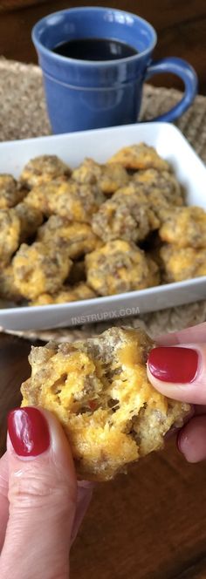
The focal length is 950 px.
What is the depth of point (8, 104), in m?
0.802
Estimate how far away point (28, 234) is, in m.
0.651
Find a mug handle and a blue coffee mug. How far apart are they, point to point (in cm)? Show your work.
Mug handle: pixel (184, 76), depth ≈ 73.6 cm
Blue coffee mug: pixel (102, 78), depth ≈ 69.0 cm
Gap across the image ≈ 6.5 cm
Depth gap = 73.6 - 69.0 = 4.6 cm
Distance = √(gap across the image² + depth gap²) = √(6.5² + 4.6²) = 8.0 cm
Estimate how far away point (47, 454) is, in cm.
43.5
